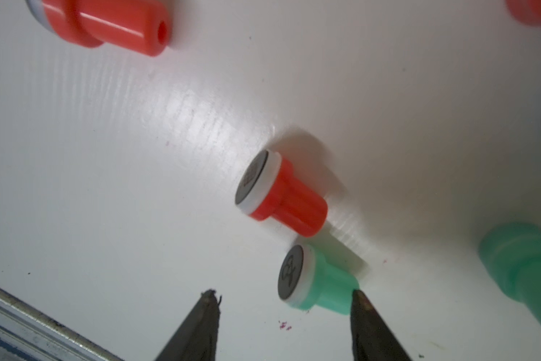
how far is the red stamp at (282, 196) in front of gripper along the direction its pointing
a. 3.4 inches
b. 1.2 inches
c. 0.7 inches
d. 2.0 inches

c.

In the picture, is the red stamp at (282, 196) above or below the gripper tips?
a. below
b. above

b.

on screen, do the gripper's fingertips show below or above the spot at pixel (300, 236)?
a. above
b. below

b.

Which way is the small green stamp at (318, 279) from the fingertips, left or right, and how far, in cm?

Right: 1.4 centimeters.

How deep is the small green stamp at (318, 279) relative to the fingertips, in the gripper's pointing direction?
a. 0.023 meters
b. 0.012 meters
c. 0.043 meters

b.

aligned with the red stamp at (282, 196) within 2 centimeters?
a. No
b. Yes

a.

